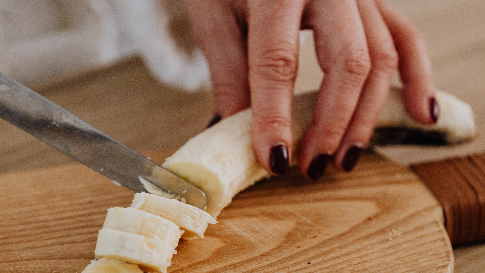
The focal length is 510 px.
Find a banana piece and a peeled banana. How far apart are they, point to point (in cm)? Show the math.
Banana piece: pixel (241, 168), depth ≈ 19.8 cm
Peeled banana: pixel (226, 179), depth ≈ 18.8 cm
Gap across the image ≈ 0.6 cm
Depth gap = 19.8 - 18.8 = 1.0 cm
Total distance = √(gap across the image² + depth gap²) = √(0.6² + 1.0²) = 1.2 cm
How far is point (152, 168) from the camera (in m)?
0.183
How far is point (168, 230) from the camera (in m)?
0.161
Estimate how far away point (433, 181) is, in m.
0.216
